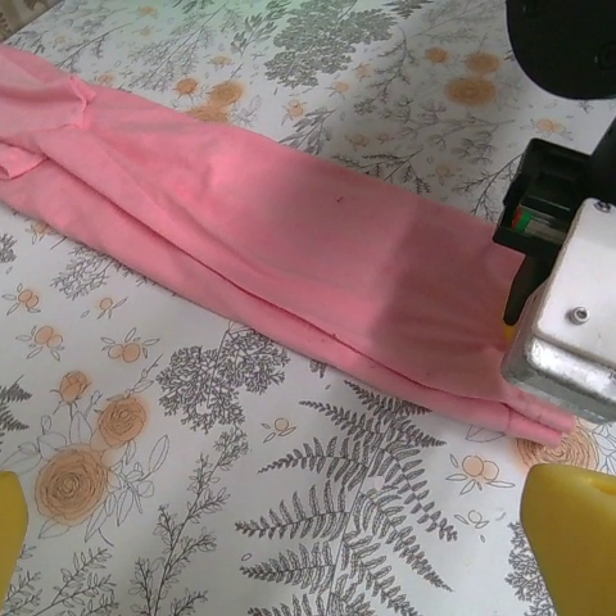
- Can you confirm the jaws are lined up with the rounded white block at (592, 327) to within 4 cm? Reply YES or NO.
- NO.
- Determine the axial distance between the fingertips and the rounded white block at (592, 327). In cm, please.
- The forward offset of the rounded white block at (592, 327) from the gripper's fingertips along the tool axis is 7.1 cm.
